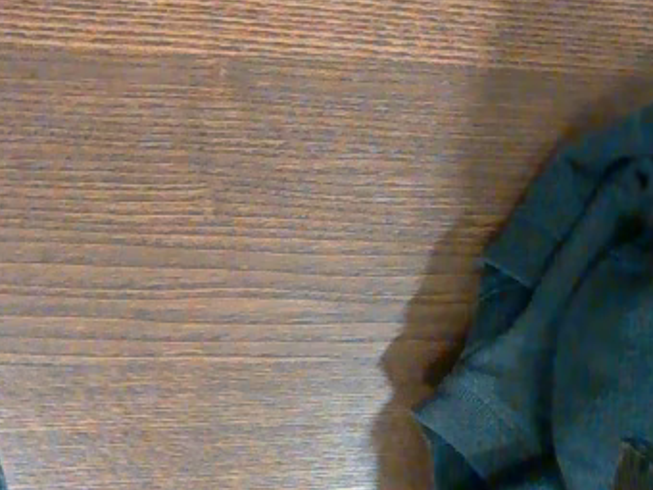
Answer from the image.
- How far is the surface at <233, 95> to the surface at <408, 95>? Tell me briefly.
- Looks like 6.0 cm.
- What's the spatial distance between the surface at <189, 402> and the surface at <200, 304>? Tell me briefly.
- My estimate is 3.6 cm.
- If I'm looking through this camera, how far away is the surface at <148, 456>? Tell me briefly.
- It's about 22.2 cm away.
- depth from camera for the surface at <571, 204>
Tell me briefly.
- It's roughly 22.8 cm from the lens.
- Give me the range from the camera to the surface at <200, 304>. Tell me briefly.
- Looks like 21.6 cm.
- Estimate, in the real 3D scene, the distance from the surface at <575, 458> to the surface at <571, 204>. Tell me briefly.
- It's about 8.8 cm.
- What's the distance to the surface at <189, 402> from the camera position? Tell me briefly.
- Its depth is about 22.1 cm.
